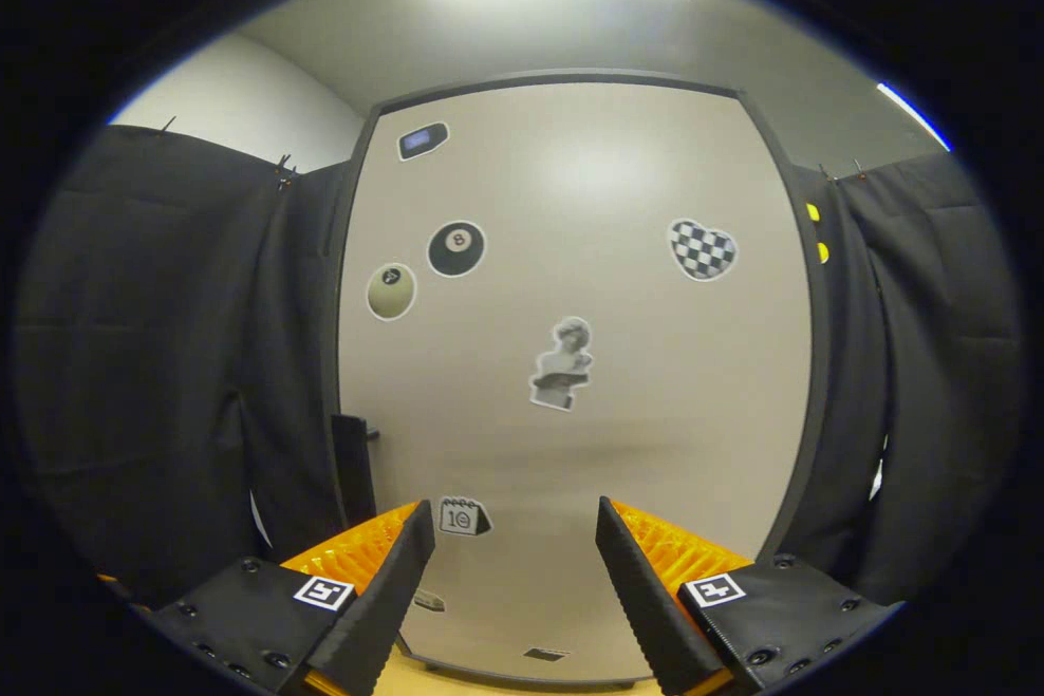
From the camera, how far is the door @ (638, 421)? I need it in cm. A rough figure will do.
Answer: 20
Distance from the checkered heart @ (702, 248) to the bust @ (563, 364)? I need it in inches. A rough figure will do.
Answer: 5
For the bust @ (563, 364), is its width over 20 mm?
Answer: Yep
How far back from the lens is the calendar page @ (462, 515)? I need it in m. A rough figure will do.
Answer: 0.24
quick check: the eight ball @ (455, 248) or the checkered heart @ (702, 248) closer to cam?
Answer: checkered heart
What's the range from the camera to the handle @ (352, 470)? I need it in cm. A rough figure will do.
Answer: 21
